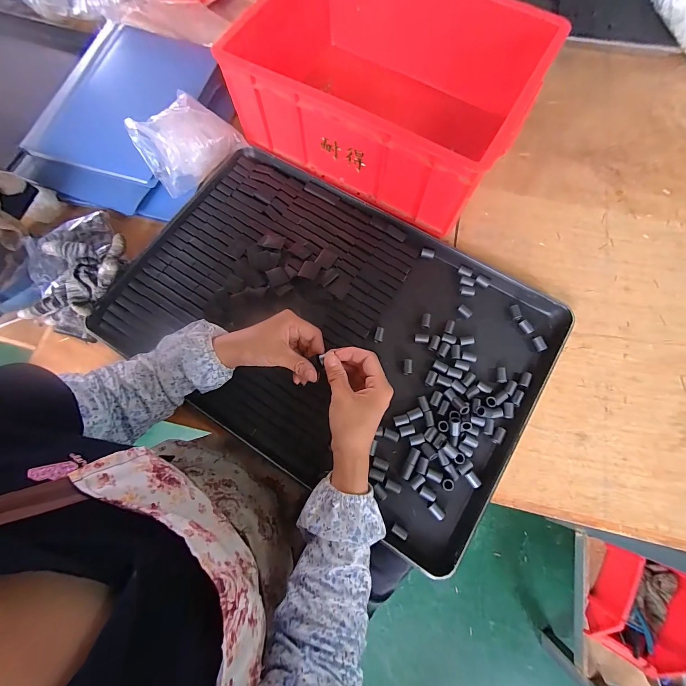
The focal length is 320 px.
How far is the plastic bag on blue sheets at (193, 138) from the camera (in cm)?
52.1
